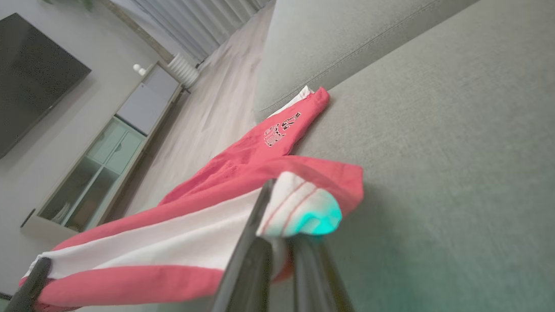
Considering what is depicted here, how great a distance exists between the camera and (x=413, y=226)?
147mm

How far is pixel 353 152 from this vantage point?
21.4cm

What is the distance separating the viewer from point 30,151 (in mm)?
1839

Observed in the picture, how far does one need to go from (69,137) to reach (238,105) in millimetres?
1586

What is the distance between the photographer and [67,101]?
2199mm

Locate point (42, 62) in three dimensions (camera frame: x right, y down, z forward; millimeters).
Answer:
(-2042, -818, 2120)

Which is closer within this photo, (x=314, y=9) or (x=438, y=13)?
(x=438, y=13)

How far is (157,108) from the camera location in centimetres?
256.0

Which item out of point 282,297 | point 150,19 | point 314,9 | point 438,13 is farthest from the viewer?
point 150,19

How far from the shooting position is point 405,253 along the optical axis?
14.1 centimetres

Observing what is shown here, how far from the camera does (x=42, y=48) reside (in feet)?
7.102

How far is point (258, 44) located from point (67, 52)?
1.821 m

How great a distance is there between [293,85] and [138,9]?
381.8 centimetres

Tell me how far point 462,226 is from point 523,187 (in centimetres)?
3.6

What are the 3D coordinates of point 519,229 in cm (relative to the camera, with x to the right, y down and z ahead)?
(11.7, 3.6, 11.4)

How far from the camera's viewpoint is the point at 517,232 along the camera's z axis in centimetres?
11.4

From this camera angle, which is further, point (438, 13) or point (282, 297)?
point (438, 13)

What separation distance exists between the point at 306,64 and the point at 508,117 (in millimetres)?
375

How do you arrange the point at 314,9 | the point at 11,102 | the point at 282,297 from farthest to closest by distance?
the point at 11,102 > the point at 314,9 > the point at 282,297

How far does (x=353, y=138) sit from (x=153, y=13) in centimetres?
415.6

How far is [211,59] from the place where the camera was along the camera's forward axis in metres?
3.465

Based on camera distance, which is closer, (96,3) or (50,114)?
(50,114)

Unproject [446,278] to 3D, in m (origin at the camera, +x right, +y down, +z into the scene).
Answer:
(0.086, 0.063, 0.122)
